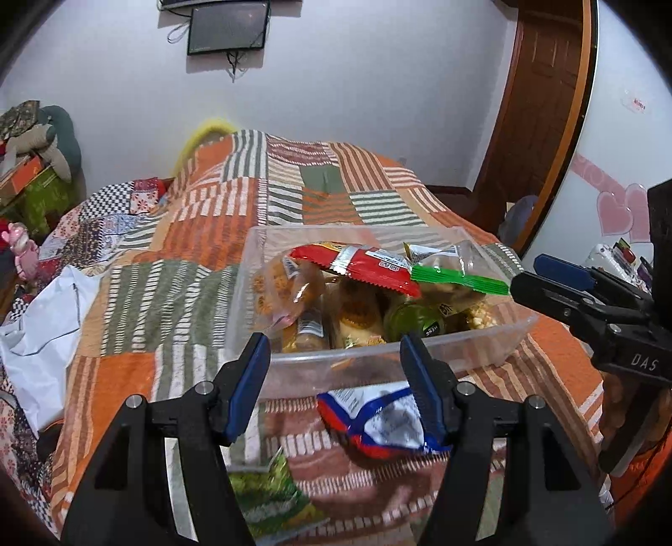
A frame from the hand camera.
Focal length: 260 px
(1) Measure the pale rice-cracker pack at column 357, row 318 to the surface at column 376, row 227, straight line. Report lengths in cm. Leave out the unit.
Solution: 11.8
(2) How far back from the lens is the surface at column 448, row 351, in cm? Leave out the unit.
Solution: 17.4
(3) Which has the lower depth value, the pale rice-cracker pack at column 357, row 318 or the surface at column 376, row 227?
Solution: pale rice-cracker pack at column 357, row 318
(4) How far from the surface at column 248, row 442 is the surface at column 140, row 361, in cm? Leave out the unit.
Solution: 13.5
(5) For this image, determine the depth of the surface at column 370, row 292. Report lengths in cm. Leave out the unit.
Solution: 23.0
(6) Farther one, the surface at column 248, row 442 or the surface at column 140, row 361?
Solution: surface at column 140, row 361
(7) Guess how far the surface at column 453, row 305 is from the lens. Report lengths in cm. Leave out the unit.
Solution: 19.2
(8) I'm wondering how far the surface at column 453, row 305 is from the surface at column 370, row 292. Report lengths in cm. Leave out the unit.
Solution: 7.4
